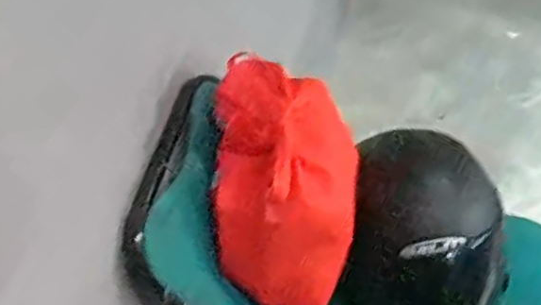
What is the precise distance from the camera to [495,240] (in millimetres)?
1019

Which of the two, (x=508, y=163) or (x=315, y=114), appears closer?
(x=315, y=114)

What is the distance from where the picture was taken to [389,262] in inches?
40.60

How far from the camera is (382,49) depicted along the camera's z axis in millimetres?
1853

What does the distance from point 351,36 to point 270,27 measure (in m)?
0.234

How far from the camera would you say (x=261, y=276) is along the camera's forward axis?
89.9 cm

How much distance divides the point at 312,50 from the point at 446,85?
0.399 meters

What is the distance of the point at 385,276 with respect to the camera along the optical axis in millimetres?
1034

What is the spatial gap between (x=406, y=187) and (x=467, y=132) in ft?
2.889

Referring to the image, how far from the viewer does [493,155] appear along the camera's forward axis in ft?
5.911

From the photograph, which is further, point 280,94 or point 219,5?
point 219,5

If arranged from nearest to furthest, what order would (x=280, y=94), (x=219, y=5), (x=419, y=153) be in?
(x=280, y=94)
(x=419, y=153)
(x=219, y=5)

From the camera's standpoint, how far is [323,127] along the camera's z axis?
89.3cm

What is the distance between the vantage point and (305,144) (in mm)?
852

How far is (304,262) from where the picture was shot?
89.6cm

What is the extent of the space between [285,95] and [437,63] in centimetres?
112.3

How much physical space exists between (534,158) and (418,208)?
2.983 feet

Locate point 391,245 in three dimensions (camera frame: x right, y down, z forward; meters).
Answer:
(0.191, 0.147, 1.030)

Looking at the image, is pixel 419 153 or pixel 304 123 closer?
pixel 304 123

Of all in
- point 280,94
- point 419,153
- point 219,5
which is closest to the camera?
point 280,94

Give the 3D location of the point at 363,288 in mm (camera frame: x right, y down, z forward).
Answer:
(147, 214, 1037)

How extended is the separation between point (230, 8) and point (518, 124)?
86.1 centimetres

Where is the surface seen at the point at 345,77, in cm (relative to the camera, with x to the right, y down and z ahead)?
(21.5, -21.4, 186.6)
